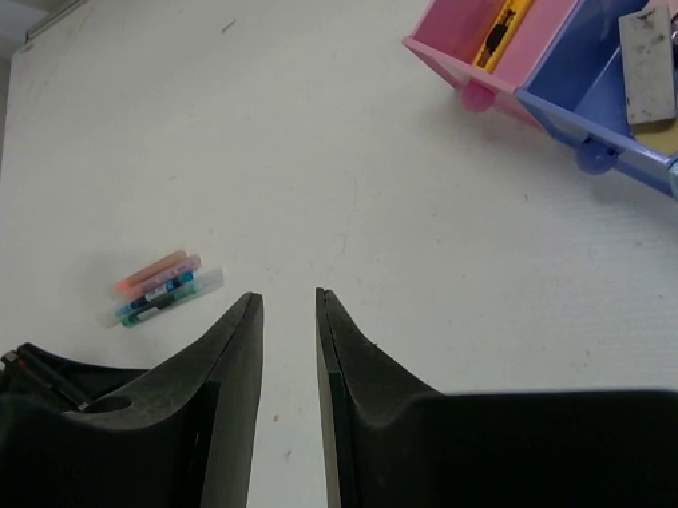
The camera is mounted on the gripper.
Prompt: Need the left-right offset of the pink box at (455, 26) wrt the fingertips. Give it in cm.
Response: right by 9.3

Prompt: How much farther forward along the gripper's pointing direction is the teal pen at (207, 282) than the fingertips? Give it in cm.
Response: 18.6

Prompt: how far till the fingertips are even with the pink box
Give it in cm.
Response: 20.9

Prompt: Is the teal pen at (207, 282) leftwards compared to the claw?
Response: Yep

